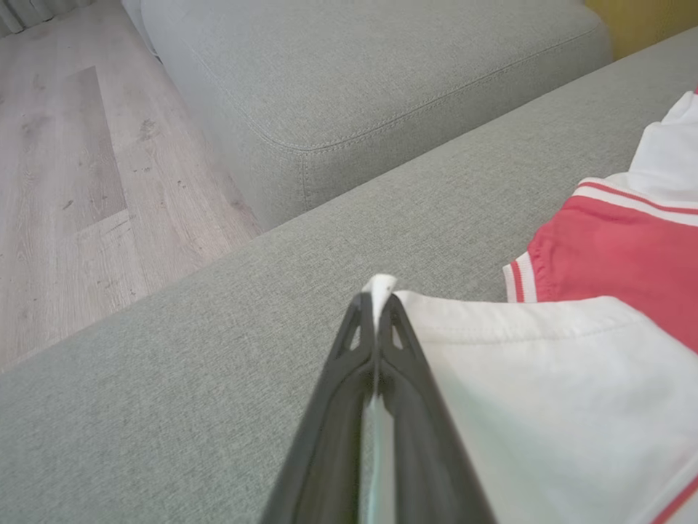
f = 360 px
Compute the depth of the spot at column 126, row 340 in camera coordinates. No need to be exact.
~23 centimetres
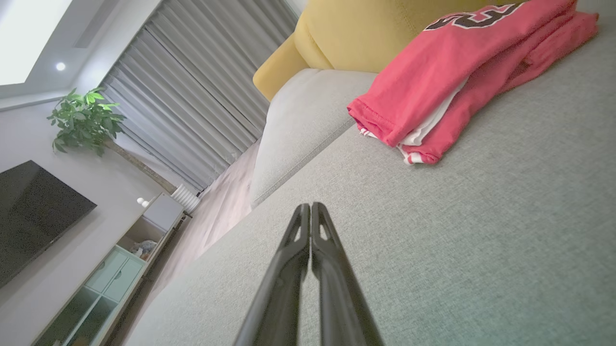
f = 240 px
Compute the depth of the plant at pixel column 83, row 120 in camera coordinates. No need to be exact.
~258 centimetres
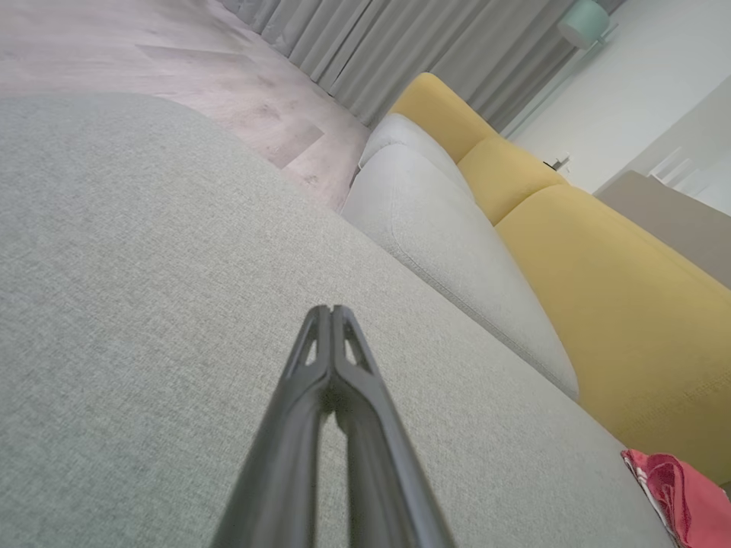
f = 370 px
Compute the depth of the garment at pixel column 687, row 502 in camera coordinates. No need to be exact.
~43 centimetres
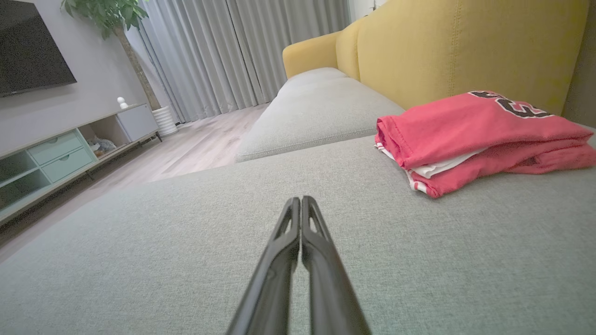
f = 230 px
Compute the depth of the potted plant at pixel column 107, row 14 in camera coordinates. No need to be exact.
~242 centimetres
